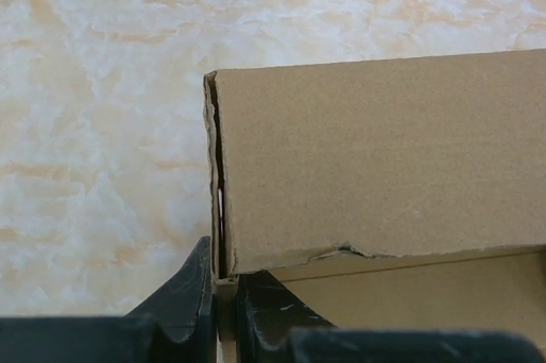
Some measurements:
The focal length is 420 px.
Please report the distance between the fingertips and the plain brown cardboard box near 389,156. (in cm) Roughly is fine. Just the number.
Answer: 7
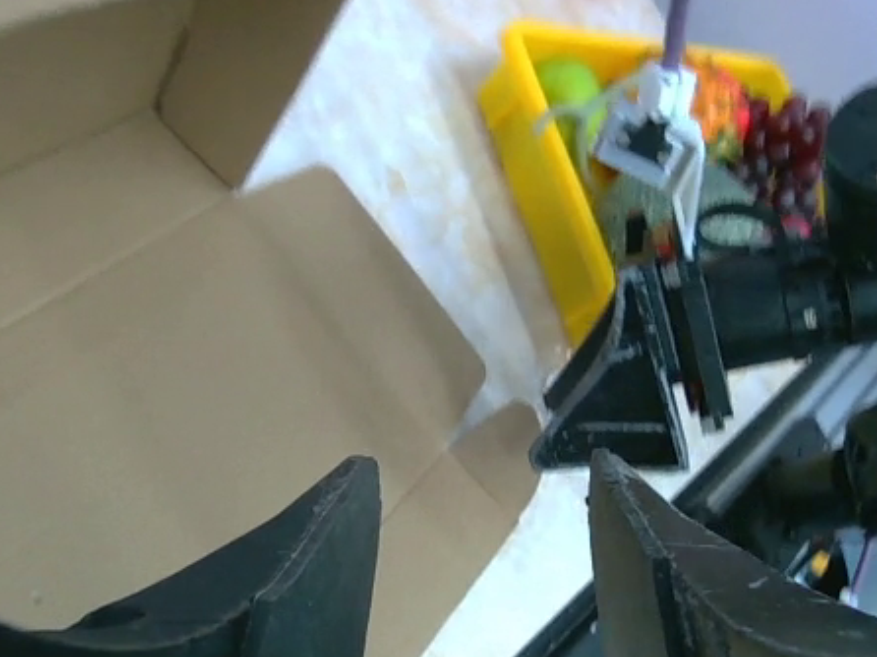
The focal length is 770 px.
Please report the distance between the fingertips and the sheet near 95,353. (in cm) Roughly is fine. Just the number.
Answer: 26
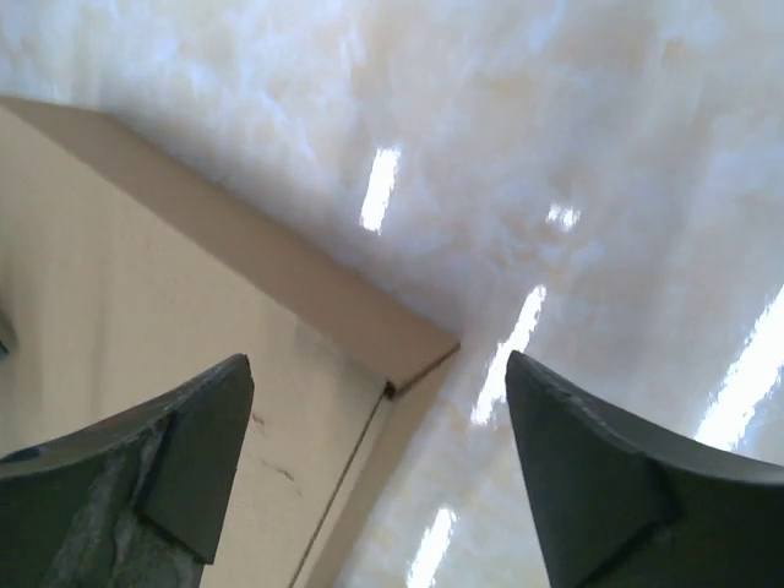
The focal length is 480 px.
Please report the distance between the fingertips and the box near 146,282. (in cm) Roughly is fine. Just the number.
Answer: 11
